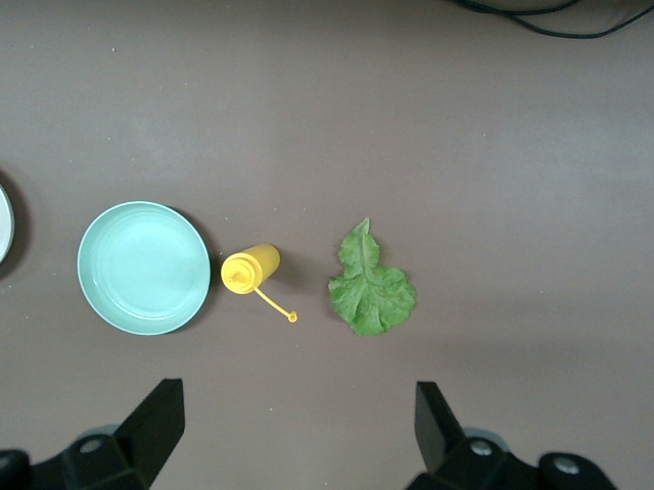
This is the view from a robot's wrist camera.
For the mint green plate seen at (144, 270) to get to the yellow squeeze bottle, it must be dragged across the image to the right.
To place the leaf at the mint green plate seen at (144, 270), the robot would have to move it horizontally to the left in the image.
